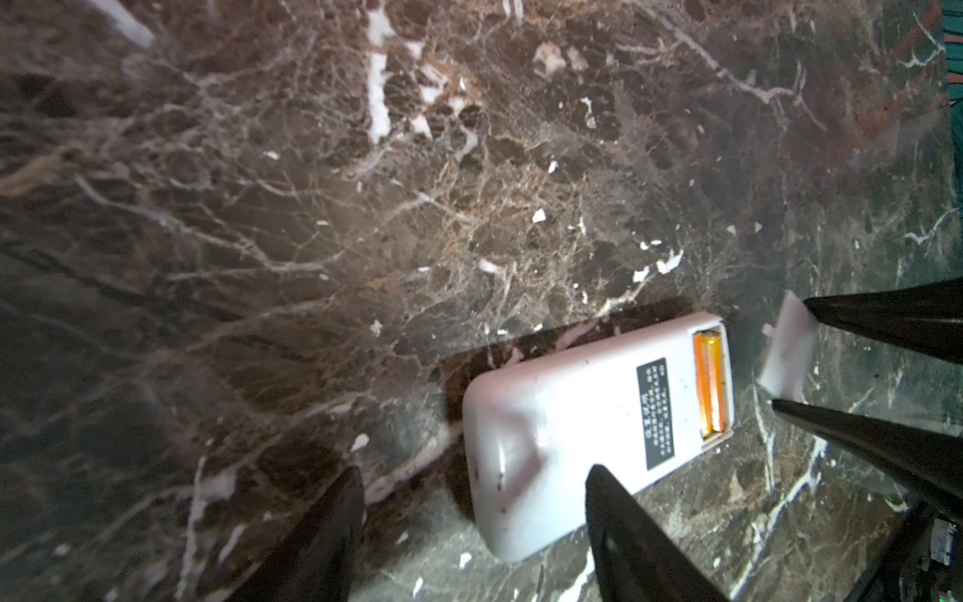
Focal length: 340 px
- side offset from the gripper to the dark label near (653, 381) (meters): right: 0.07
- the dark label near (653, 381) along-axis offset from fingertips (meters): 0.04
